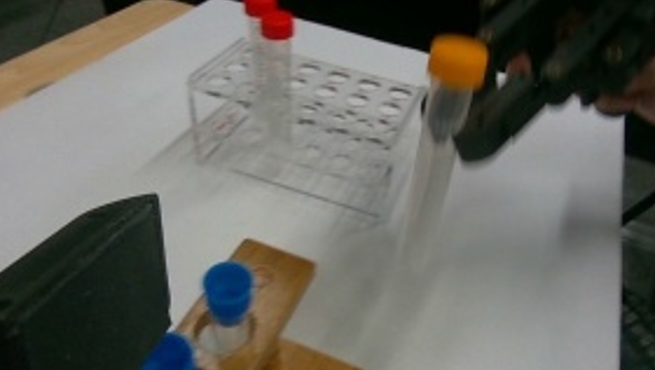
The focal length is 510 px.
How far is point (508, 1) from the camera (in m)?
0.233
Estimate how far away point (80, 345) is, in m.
0.064
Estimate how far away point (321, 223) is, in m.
0.361
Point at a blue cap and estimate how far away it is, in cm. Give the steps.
Pixel: (228, 282)
Edge pixels: (228, 263), (228, 324)
Size in the image = 324 - 263 = 61 px
Real size: about 2.0 cm
Distance = focal length * real size / size in the image = 510 * 2.0 / 61 = 16.7 cm
